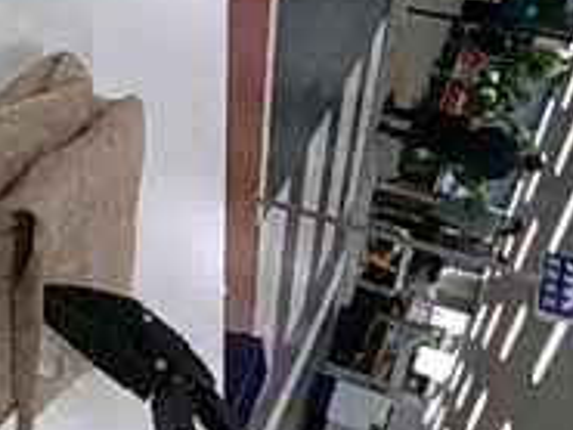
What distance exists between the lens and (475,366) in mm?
8788

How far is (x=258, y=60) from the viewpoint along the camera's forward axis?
3.153 m

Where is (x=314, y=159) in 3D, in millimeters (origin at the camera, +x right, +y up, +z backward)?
(180, 395, -4833)

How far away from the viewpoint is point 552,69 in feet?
29.468

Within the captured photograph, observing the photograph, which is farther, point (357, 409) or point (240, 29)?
point (357, 409)

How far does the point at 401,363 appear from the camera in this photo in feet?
29.242

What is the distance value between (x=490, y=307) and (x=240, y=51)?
6715 millimetres

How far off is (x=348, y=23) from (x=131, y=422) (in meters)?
4.369

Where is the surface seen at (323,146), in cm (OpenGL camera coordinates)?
(25.3, 49.9, -499.7)

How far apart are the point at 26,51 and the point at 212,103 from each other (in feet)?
0.875

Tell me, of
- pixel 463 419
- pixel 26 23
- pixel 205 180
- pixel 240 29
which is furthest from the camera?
pixel 463 419

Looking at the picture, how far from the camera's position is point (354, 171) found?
6534 mm

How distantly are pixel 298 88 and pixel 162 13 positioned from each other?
3523 mm

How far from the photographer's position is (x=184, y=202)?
571 millimetres

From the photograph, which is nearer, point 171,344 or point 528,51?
point 171,344

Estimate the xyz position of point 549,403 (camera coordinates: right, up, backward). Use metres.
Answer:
(2.475, -1.804, -6.688)

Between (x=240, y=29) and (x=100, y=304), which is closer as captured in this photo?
(x=100, y=304)

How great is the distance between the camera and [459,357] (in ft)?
29.123

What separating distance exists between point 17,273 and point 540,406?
24.098 feet

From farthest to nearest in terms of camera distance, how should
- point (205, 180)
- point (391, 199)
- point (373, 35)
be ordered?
point (391, 199) → point (373, 35) → point (205, 180)

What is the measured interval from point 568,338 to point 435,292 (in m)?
2.454

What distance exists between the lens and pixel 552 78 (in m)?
8.994

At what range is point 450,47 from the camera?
29.892 ft
